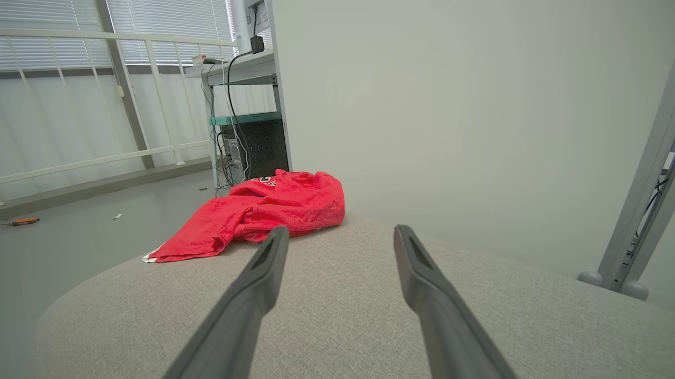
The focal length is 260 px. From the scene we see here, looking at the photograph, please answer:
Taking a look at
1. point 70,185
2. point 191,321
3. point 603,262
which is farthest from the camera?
point 70,185

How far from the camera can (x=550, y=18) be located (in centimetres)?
43.3

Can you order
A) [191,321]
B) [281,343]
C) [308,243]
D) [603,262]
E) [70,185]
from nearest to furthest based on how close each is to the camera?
[281,343] < [191,321] < [308,243] < [603,262] < [70,185]

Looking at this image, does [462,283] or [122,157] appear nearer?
[462,283]

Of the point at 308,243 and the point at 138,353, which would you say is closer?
the point at 138,353

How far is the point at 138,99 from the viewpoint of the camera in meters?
2.04

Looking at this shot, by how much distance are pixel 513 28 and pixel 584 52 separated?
0.13 m

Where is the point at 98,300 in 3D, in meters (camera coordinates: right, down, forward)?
(-0.315, 0.118, 0.332)

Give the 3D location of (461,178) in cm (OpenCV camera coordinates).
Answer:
(30.6, -8.2, 63.4)

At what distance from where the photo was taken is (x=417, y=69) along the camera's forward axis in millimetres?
618

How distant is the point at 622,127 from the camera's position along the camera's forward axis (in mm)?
417

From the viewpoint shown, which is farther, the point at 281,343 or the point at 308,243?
the point at 308,243

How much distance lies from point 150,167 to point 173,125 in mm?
425

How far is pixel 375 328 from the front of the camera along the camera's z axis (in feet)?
0.81

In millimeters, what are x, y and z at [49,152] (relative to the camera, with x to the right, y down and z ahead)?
(-2121, -436, 1824)

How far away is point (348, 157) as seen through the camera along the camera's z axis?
0.85 m

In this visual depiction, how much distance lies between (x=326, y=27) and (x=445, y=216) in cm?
64.0

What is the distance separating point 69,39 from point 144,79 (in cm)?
50.6

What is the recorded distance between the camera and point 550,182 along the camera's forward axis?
0.52m

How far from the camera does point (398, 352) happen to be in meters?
0.22

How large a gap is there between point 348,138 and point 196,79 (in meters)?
2.10

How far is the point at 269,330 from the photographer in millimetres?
253

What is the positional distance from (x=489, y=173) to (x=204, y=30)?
2.67m
